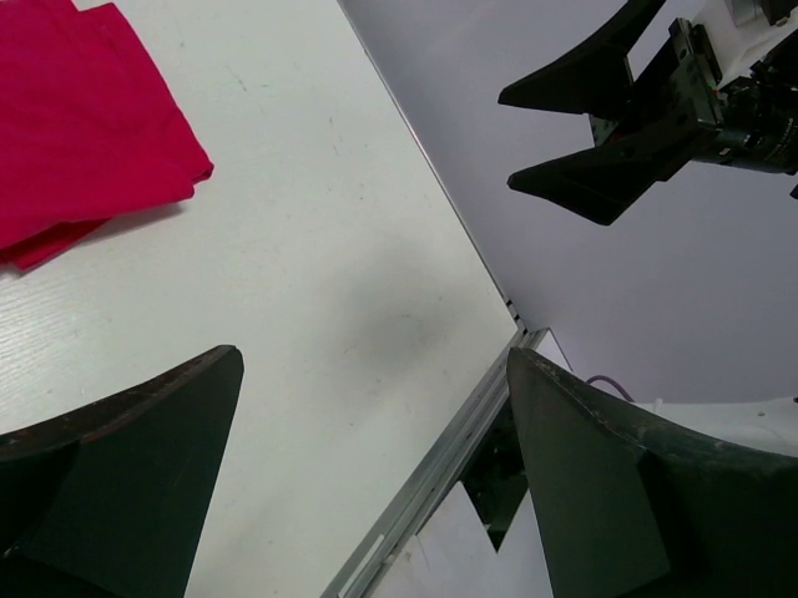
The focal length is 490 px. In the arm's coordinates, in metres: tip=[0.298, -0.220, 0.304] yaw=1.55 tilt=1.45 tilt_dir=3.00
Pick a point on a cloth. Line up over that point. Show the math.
Cloth: pixel (101, 146)
Where the gripper would land: (89, 476)
Offset right in the image: about -0.070 m (as if seen from straight overhead; perspective puts the point's pixel right of the landing spot)
Offset up in the image: about 0.231 m
Image right, in the arm's axes = (cos(yaw), sin(yaw)) = (cos(1.55), sin(1.55)) = (0.021, 1.000)
Image up, in the arm's axes = (-sin(yaw), cos(yaw)) = (-1.000, 0.021)
Move = offset right * image right + offset up * image up = -0.070 * (0.021, 1.000) + 0.231 * (-1.000, 0.021) = (-0.232, -0.065) m
New position = tip + move = (0.298, -0.220) + (-0.232, -0.065) = (0.066, -0.285) m
Length of the move = sqrt((-0.232)^2 + (-0.065)^2) = 0.241 m
Lined up before the move (within 0.02 m)? 0.241 >= 0.02, so no
